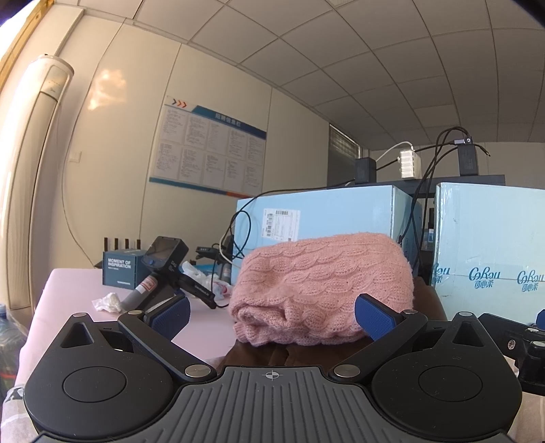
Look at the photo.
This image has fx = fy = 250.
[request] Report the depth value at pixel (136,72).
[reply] 1.60 m
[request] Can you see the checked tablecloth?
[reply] no
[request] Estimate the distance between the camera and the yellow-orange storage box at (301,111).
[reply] I don't see the yellow-orange storage box anywhere in the frame.
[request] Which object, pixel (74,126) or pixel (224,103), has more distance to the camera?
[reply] pixel (224,103)
